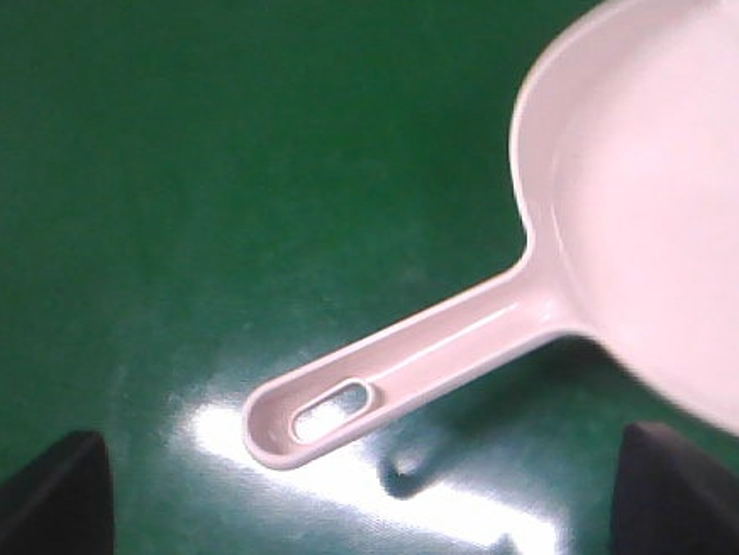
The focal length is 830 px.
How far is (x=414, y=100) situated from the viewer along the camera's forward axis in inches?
16.84

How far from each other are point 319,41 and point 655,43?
174mm

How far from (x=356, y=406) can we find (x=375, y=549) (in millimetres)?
90

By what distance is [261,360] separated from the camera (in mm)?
397

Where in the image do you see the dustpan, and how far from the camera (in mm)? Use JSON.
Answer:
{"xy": [729, 228], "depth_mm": 362}

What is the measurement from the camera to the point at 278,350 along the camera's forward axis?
0.397m

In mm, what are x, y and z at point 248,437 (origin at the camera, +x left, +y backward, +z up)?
(41, -285, -54)

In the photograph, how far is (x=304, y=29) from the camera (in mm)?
461

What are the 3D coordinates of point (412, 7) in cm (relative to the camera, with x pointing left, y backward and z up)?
(-2.3, -44.8, 14.4)

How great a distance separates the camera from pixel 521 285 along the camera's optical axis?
0.308m

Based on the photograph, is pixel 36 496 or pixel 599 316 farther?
pixel 599 316

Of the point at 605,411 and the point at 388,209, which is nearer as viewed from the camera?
the point at 605,411

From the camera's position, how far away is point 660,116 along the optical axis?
0.388m

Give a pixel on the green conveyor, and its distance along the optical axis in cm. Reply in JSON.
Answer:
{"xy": [102, 158], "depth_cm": 46.3}

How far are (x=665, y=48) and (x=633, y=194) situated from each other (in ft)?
0.240

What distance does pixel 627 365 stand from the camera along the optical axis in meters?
0.347

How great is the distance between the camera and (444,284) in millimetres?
388

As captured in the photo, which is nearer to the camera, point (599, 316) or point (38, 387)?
point (599, 316)

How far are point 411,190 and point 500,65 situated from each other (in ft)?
0.261
